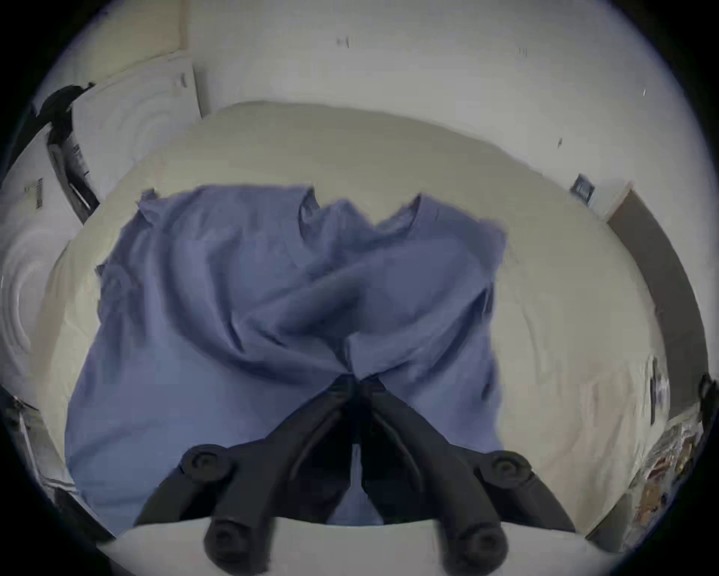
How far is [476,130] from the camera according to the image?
1.997ft

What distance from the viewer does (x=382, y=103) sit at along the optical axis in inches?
23.49

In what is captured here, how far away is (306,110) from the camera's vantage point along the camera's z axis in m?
0.457

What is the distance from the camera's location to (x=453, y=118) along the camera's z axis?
1.949 ft

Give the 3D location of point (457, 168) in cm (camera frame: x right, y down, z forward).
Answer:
(18.5, -22.8, 33.6)

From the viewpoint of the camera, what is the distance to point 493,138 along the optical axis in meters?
0.614

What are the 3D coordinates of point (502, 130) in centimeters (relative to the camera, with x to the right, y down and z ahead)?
(57.9, -64.2, 57.2)

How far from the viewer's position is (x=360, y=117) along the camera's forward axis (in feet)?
1.492

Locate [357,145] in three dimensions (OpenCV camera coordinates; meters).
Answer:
(-0.005, -0.251, 0.318)

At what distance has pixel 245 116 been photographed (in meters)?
0.401

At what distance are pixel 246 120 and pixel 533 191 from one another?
0.758 meters

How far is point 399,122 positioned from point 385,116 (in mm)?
77

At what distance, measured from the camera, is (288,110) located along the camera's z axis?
0.446 meters

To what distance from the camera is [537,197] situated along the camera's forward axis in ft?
1.236
